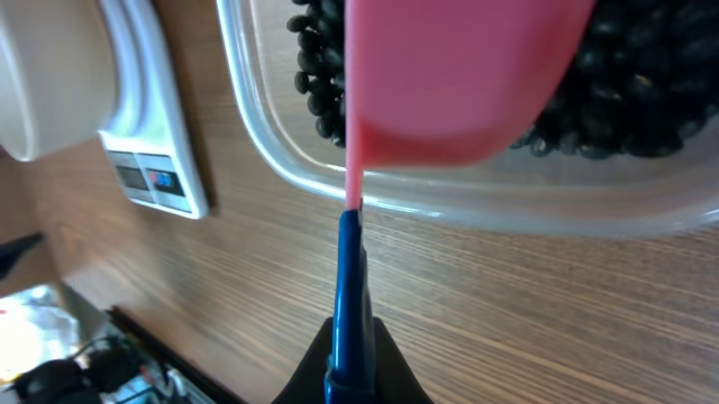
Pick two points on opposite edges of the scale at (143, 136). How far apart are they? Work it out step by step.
True span ≈ 5.9 cm
Opposite edges: (111, 119), (179, 101)
Span in the image = √((179 - 111)² + (119 - 101)²) = 70 px
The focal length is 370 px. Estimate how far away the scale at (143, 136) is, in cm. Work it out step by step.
Distance = focal length × true span / span in the image = 370 × 5.9 / 70 = 31.2 cm
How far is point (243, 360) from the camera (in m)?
0.404
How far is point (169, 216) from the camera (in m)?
0.397
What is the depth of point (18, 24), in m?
0.209
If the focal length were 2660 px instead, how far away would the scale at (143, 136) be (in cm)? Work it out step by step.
Distance = focal length × true span / span in the image = 2660 × 5.9 / 70 = 224.2 cm
